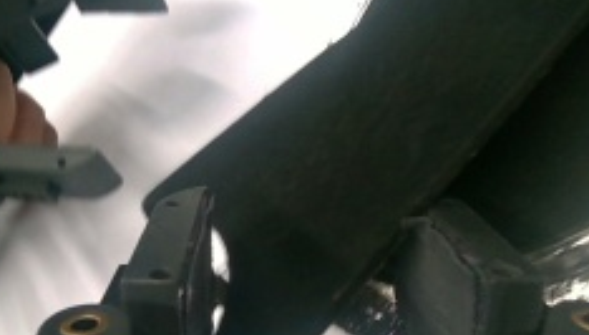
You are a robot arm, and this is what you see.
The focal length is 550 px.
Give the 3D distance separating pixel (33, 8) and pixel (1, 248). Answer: 156 mm
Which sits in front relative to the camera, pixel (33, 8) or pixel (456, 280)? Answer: Pixel (456, 280)
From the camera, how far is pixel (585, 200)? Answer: 88 mm
